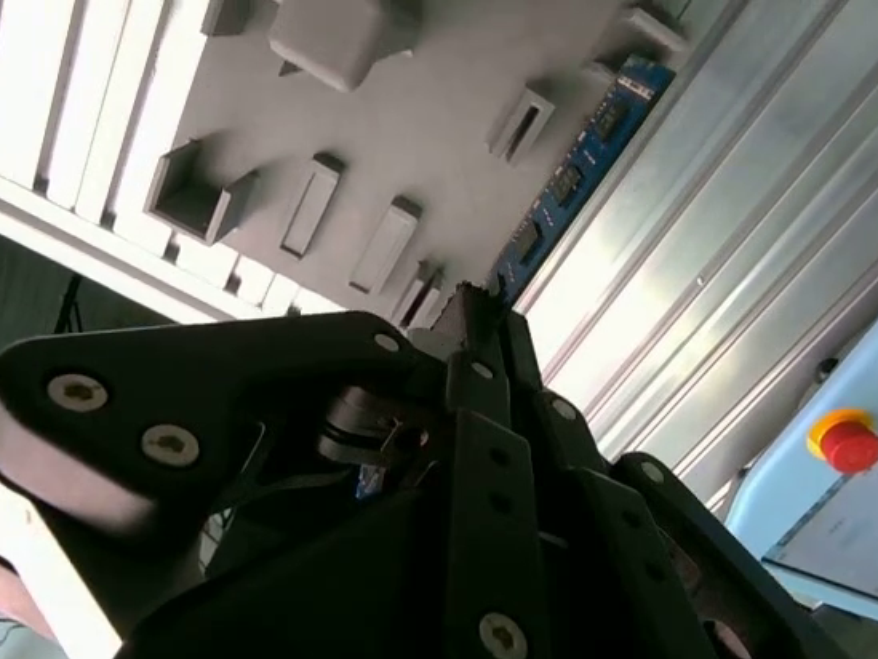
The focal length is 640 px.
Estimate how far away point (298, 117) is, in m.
0.328
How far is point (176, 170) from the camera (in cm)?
32.5
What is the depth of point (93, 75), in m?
0.329
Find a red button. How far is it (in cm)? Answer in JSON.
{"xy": [851, 447], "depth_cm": 35.0}
